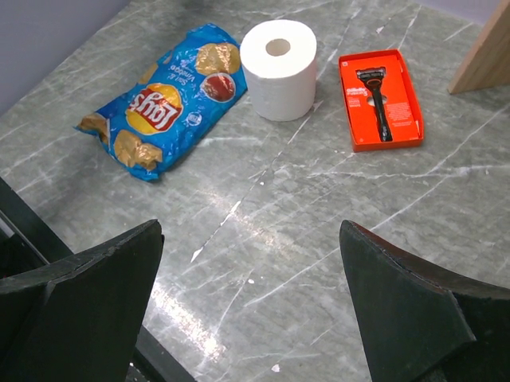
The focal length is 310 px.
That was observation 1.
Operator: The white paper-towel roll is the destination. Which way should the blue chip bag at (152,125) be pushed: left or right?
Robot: right
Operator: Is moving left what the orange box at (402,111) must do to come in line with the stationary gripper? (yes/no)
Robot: Yes.
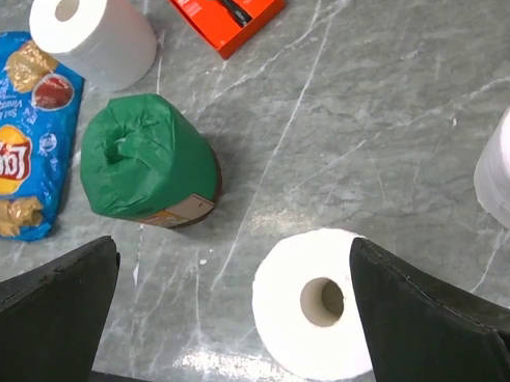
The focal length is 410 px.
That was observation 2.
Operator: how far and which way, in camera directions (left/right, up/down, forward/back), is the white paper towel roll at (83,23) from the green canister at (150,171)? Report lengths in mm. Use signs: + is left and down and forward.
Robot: (+92, -167, +81)
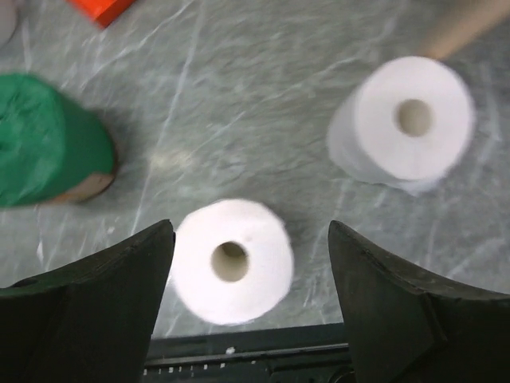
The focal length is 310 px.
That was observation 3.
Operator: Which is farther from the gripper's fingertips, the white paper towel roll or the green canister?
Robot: green canister
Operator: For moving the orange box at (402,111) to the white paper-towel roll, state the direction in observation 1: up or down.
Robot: up
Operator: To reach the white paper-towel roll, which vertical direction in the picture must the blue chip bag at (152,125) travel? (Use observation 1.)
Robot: up
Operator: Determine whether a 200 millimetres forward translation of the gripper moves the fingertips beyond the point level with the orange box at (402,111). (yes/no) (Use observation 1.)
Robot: No.
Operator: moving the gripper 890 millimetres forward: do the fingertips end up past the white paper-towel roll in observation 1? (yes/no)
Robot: Yes.
